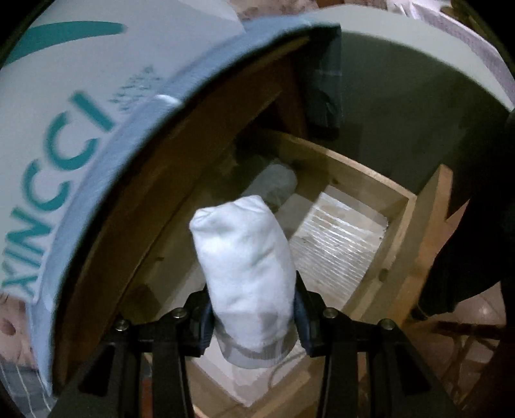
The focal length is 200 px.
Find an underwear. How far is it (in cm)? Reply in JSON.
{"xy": [245, 273], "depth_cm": 8.5}
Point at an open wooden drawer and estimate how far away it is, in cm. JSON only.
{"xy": [399, 206], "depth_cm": 16.4}
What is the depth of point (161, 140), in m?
0.123
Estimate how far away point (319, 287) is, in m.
0.195
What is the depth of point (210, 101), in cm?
13.8
